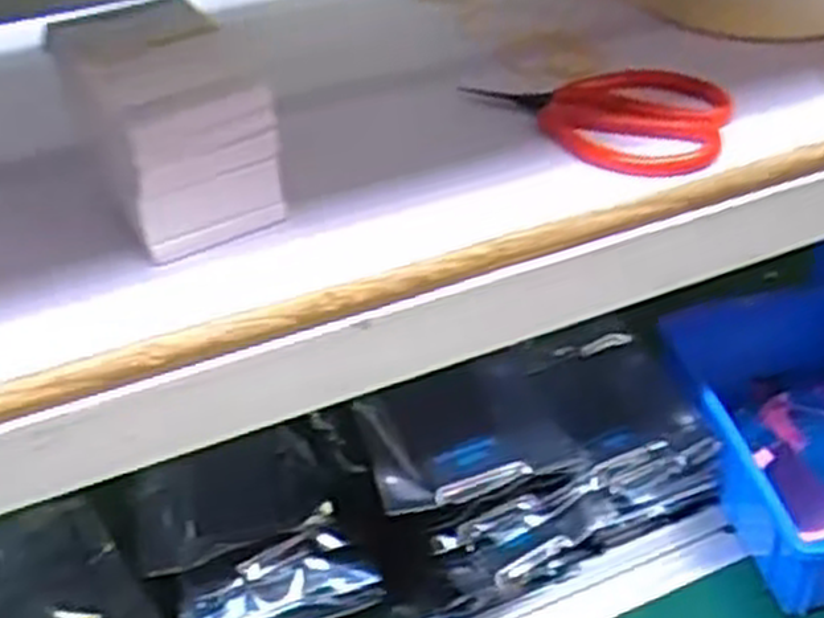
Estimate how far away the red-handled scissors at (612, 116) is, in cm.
48.6
